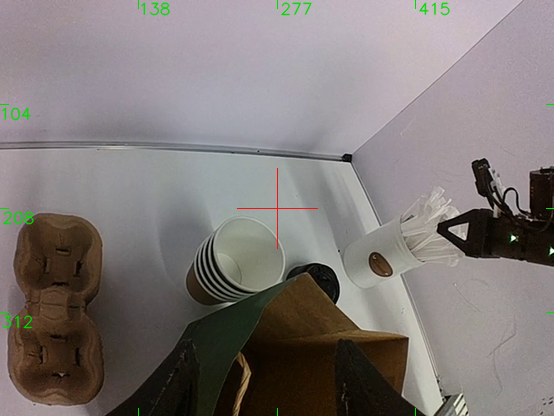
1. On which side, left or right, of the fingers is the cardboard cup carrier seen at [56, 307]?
left
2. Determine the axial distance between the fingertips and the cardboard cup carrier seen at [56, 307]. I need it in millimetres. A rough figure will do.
approximately 108 millimetres
